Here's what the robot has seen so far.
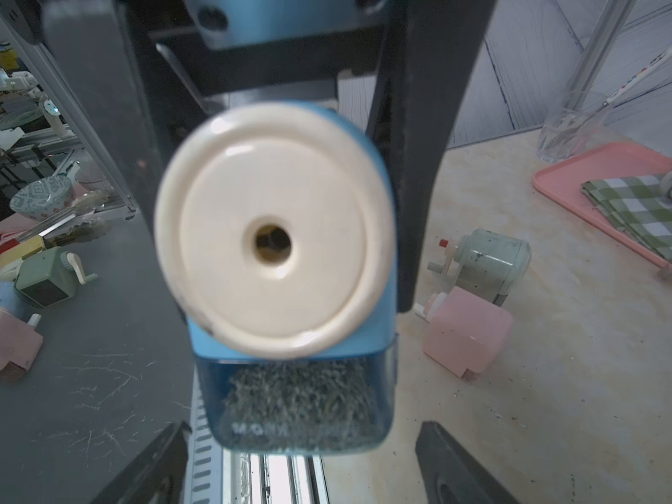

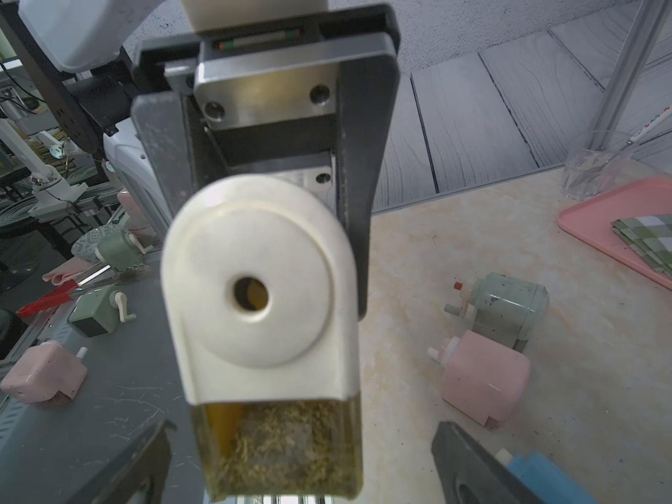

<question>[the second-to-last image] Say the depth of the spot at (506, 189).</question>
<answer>It's roughly 53.1 cm from the lens.</answer>
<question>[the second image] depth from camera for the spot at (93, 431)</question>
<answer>About 34.9 cm from the camera.</answer>
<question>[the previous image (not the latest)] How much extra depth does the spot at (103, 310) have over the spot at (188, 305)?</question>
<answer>It's 34.5 cm farther away.</answer>
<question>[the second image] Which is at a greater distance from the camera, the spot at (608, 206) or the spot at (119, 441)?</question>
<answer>The spot at (608, 206), by depth.</answer>
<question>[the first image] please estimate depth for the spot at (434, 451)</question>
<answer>It's 8.3 cm away.</answer>
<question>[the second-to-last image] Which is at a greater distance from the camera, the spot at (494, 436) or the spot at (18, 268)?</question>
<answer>Probably the spot at (18, 268).</answer>
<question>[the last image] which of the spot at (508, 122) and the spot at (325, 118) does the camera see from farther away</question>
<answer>It would be the spot at (508, 122).</answer>
